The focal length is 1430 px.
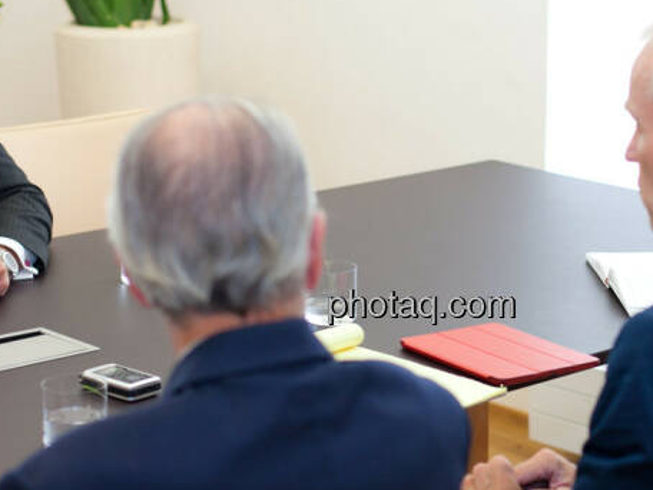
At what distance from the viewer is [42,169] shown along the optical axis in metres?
3.29

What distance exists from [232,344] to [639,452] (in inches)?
18.2

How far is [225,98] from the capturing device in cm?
129

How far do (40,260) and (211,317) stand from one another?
1438 mm

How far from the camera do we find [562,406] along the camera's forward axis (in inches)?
161

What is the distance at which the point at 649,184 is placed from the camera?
5.27ft

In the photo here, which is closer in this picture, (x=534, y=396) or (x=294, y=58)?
(x=534, y=396)

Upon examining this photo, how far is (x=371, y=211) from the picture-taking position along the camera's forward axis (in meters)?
3.01

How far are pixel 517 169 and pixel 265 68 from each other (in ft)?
7.08

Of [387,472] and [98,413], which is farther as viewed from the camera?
[98,413]

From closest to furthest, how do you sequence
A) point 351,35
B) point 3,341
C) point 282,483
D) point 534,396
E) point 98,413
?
point 282,483, point 98,413, point 3,341, point 534,396, point 351,35

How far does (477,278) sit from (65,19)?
349 centimetres

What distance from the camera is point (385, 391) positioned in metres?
1.27

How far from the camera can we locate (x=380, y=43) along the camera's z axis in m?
4.88

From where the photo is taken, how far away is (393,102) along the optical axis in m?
4.88

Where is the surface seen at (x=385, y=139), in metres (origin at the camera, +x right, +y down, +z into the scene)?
(0.21, -0.36, 4.94)

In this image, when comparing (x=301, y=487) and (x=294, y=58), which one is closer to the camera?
(x=301, y=487)

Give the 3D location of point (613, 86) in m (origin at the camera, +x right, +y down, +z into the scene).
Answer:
(0.85, -0.47, 4.19)

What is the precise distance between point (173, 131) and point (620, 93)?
3112mm

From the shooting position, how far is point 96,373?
1991mm

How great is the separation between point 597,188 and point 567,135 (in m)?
1.19

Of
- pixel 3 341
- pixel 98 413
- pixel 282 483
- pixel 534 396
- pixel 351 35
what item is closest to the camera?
pixel 282 483

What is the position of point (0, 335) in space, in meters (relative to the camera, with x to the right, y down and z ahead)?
(-0.50, 0.14, 2.24)
